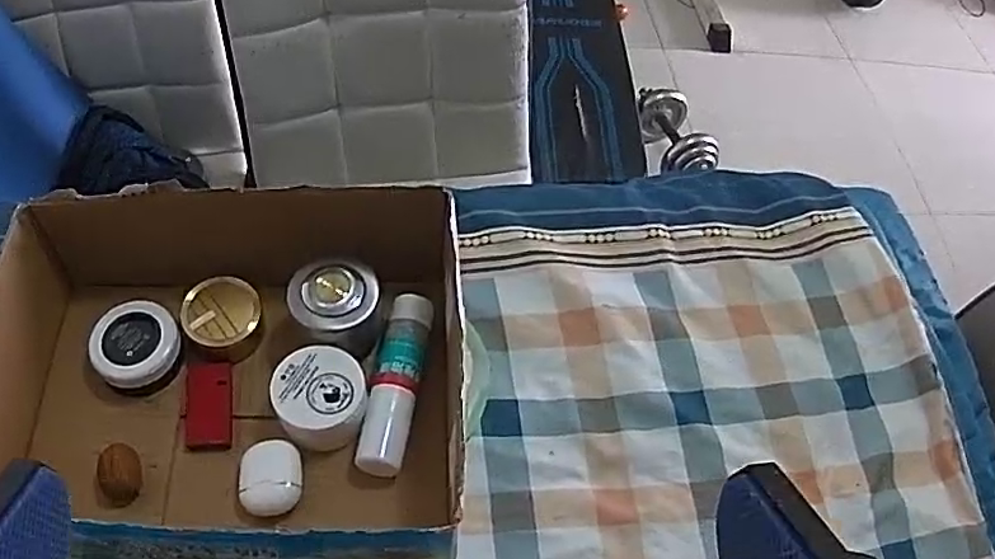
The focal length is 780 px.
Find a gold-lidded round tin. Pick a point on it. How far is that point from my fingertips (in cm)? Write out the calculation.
Where the fingertips would meet: pixel (401, 458), depth ≈ 12.9 cm
Gold-lidded round tin: pixel (223, 311), depth ≈ 58.1 cm
Forward = object depth − fingertip depth = 58.1 − 12.9 = 45.2 cm
Right of the fingertips ≈ -13.2 cm
Down from the fingertips ≈ 1.5 cm
Distance = √(forward² + right² + down²) = √(45.2² + (-13.2)² + 1.5²) = 47.1 cm
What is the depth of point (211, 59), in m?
1.065
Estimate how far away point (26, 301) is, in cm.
55.2
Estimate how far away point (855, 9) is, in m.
2.069
